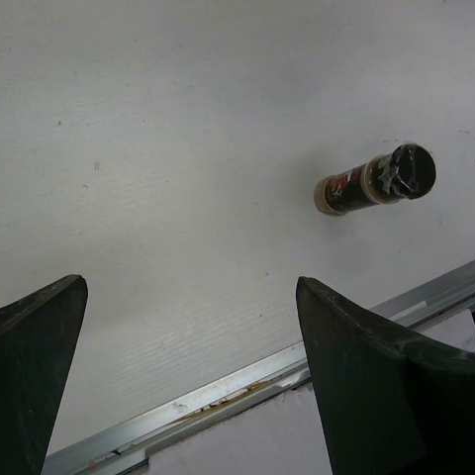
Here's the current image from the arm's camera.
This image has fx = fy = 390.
Width-wise, the dark bottle comes in at 0.035 m.
The range from the camera to the dark bottle is 0.278 m.
The length of the dark bottle is about 0.109 m.
